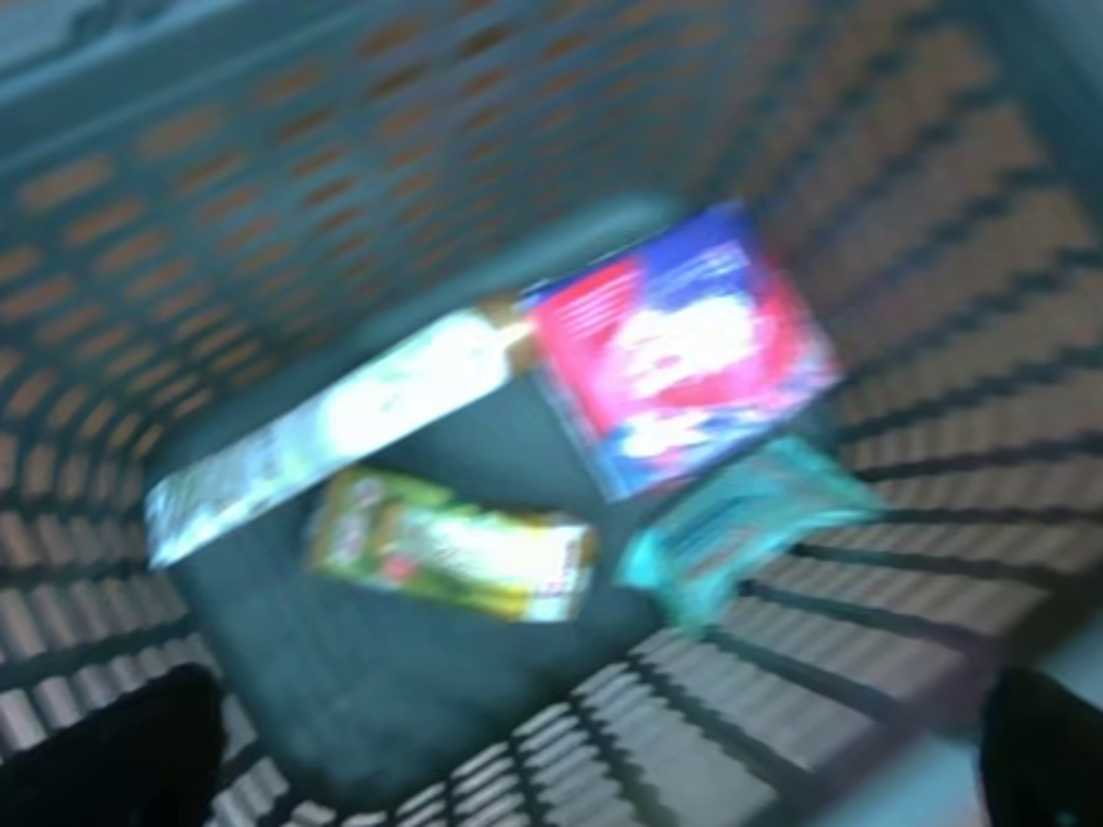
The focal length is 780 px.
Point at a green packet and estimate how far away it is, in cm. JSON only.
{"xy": [785, 492], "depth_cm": 41.6}
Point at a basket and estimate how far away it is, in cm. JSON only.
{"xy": [145, 224], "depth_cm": 26.3}
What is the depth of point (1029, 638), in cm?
22.3
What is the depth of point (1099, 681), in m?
0.202
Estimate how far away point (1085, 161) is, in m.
0.258
